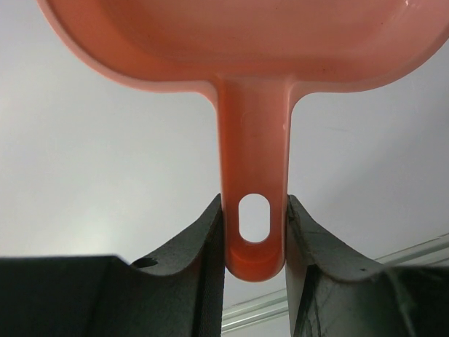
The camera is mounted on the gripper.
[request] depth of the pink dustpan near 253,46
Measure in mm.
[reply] 121mm
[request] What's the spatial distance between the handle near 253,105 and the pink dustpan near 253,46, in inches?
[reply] 1.0in
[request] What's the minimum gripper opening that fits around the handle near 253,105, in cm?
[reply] 2.5cm
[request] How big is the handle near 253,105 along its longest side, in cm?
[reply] 8.0cm
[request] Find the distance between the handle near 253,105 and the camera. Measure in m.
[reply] 0.112m
